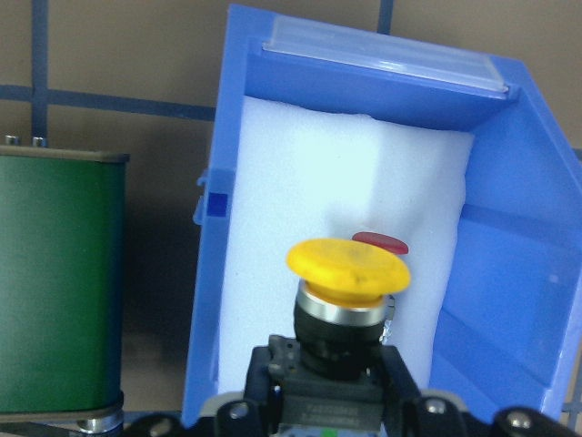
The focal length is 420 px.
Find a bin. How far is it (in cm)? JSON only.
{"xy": [507, 331], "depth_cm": 26.3}
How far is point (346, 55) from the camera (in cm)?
24.9
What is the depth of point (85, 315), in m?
0.24
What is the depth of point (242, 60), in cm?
22.3
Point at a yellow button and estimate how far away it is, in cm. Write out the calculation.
Location: (346, 272)
Edges: (288, 264), (409, 282)
Size in pixels = √((409 − 288)² + (282 − 264)²) = 122 px
Physical size ≈ 4.4 cm
Depth = focal length × physical size / size in pixels = 420 × 4.4 / 122 = 15.1 cm
